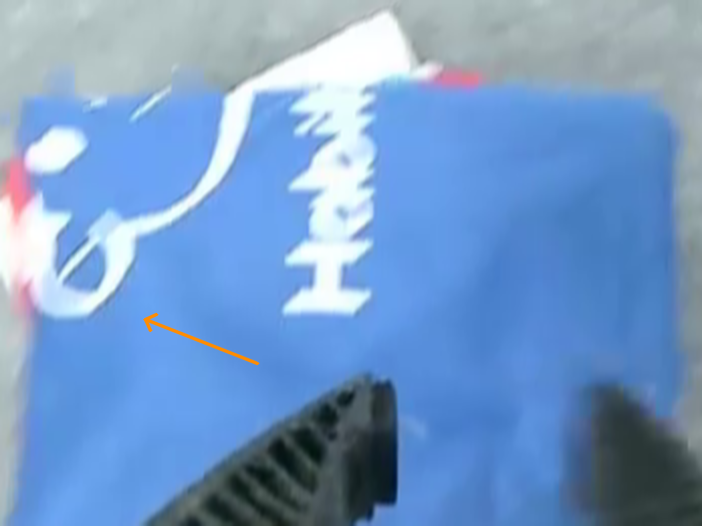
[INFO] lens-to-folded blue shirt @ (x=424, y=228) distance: 25.0 cm
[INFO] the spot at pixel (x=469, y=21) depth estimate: 36.4 cm
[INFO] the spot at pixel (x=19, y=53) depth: 37.1 cm
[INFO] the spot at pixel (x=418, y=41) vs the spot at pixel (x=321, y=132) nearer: the spot at pixel (x=321, y=132)
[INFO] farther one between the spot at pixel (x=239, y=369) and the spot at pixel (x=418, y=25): the spot at pixel (x=418, y=25)
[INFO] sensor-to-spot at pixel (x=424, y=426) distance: 24.2 cm
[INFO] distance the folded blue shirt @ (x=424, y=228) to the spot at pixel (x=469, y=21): 14.6 cm
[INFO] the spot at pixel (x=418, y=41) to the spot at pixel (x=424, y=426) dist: 17.9 cm
